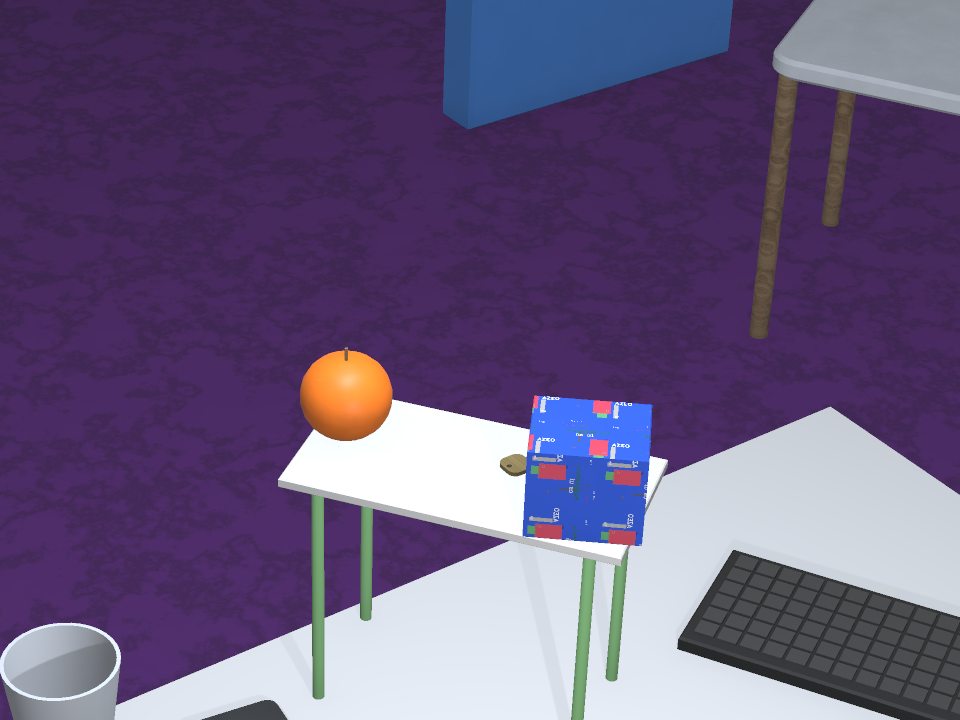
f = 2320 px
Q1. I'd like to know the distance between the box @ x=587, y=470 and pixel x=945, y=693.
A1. 0.4 meters

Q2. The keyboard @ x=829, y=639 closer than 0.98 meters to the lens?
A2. no

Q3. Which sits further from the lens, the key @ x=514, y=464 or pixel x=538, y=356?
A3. pixel x=538, y=356

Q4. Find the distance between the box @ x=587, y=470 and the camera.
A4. 1.6 meters

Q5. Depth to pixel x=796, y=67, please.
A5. 3.2 meters

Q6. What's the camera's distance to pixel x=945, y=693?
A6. 1.8 meters

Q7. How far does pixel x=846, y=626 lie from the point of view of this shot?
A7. 1.9 meters

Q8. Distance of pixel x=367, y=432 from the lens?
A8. 1.7 meters

